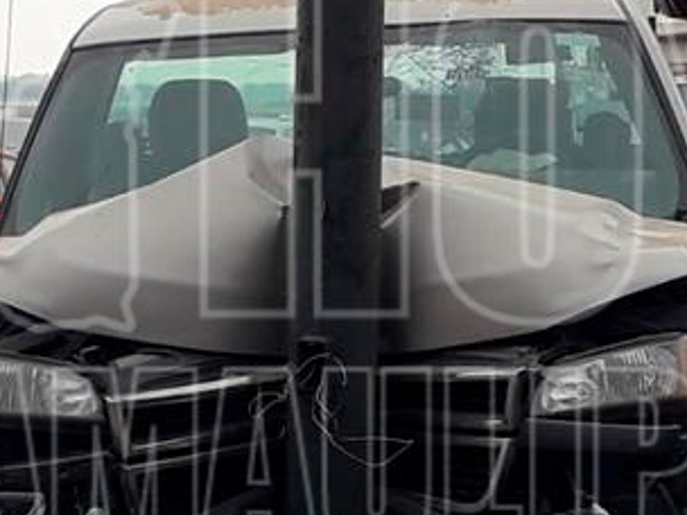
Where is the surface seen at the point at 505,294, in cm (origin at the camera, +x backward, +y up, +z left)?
(-458, -8, -34)

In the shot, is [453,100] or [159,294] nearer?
[159,294]

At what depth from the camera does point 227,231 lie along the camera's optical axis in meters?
4.76

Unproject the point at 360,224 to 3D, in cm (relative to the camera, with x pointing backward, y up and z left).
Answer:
(-464, 7, -4)

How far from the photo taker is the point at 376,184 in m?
4.71

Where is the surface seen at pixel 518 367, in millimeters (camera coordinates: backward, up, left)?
(-4492, -225, -359)

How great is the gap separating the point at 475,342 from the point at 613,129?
144 cm

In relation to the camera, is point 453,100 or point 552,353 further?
point 453,100

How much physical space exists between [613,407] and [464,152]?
152 cm

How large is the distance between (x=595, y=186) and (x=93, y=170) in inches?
53.1

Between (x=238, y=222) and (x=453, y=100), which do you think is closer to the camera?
(x=238, y=222)

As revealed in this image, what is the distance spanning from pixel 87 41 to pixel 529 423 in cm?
236

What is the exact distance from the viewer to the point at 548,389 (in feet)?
14.6

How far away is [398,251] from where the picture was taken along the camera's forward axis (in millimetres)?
4720

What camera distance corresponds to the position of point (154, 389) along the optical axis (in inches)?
178

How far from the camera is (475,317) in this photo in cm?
459

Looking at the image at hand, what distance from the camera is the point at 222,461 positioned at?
185 inches

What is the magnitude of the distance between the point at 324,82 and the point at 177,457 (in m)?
0.88

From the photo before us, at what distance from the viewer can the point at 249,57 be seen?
6.06 meters

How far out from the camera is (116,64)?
618 centimetres

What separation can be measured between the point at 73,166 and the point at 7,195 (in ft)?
0.64
